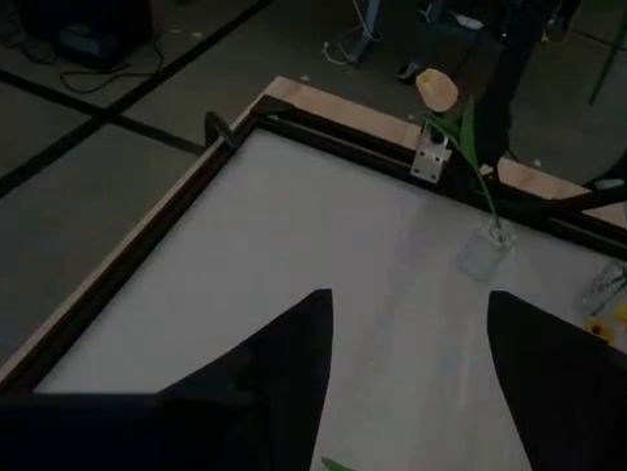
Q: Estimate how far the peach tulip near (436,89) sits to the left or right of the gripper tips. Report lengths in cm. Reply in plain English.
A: To be in line with the peach tulip near (436,89), the fingertips should slide 4.6 centimeters right.
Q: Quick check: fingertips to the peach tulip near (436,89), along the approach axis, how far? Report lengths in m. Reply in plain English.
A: The approach-axis offset between the TCP and the peach tulip near (436,89) is 0.328 meters.
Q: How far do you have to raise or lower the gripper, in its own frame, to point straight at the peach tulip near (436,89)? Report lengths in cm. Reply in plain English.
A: The gripper's vertical error to the peach tulip near (436,89), expressed in its own frame, is 5.2 centimeters up.
